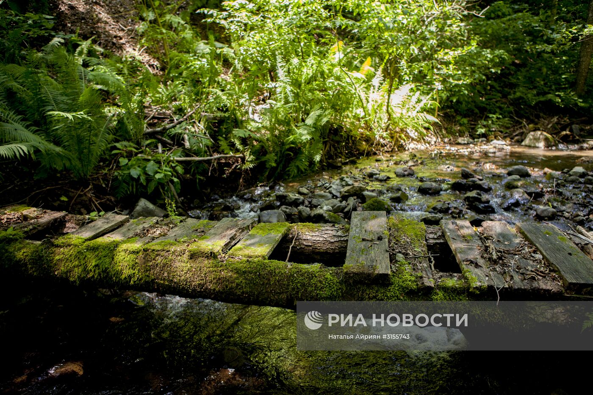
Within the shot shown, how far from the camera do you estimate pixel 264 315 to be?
8.33 feet

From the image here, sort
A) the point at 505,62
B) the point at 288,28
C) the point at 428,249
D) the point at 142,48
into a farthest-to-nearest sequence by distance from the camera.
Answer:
the point at 505,62 → the point at 142,48 → the point at 288,28 → the point at 428,249

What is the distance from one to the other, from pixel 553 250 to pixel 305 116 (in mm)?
4560

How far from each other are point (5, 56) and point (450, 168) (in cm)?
708

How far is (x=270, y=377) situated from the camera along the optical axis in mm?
1925

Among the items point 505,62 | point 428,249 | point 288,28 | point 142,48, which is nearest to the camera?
point 428,249

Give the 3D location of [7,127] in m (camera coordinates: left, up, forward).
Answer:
(2.76, 0.67, 3.10)

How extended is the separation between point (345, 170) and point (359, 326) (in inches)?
158

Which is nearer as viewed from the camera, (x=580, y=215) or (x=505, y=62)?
(x=580, y=215)

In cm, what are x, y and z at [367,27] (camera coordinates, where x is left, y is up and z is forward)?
(-128, 306, 584)

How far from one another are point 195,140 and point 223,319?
9.57 feet

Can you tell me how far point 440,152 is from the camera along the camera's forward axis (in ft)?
24.5

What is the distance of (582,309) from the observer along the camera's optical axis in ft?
5.09

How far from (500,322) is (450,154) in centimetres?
629

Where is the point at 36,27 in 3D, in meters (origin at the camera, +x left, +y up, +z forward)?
(4.47, 2.92, 5.58)

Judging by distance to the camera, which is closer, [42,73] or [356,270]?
[356,270]

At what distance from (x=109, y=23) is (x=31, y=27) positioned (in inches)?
107

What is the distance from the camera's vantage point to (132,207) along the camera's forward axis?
13.1 ft

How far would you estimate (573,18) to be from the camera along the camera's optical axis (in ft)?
32.2

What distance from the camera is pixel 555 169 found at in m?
5.77

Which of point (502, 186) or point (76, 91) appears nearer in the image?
point (76, 91)

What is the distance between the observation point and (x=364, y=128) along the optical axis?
706 cm

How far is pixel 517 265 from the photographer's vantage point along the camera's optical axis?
70.6 inches
